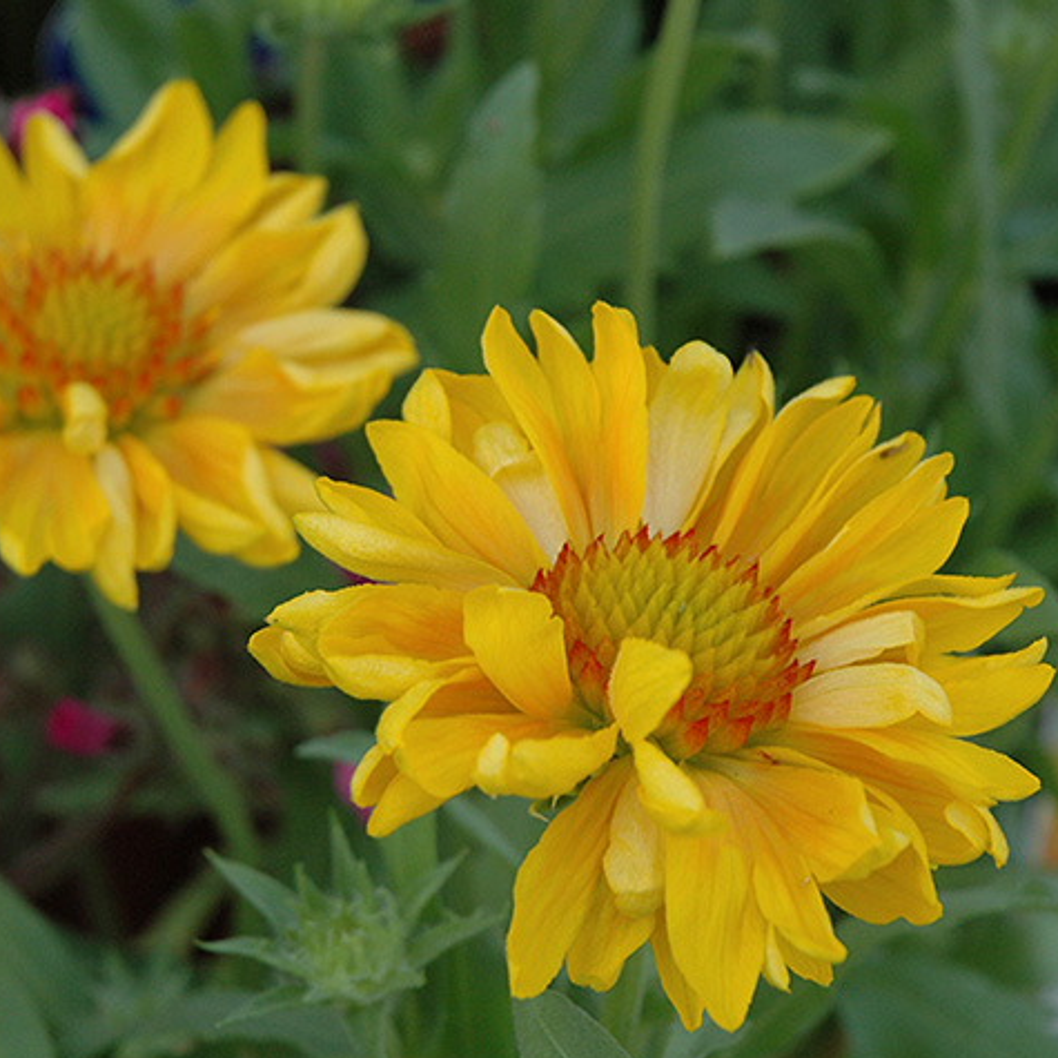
Planning a pinch grasp: is the yellow daisy-like flower near <671, 653> narrower than the 1 inch finger gap? Answer yes or no.
no

So how far away from us is the green leaf near <488, 219> in this picture, in inches? No need to be exact. Leave out the unit.
14

I'd like to know the width of the flower center disc near <680, 622>. Give it in inches. No need to be exact. Leave out the unit.
1

Which one is closer to the lens, the green stem near <179, 727> or the yellow petal with orange streak near <535, 415>, in this image?
yellow petal with orange streak

